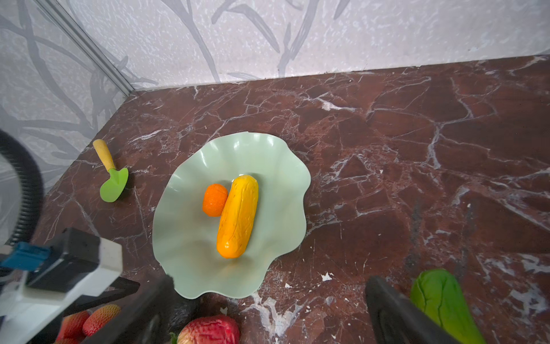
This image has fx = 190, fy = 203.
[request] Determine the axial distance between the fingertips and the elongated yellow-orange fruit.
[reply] 154 millimetres
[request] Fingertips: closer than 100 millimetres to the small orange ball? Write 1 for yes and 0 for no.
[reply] 0
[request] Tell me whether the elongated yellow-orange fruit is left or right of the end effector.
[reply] Left
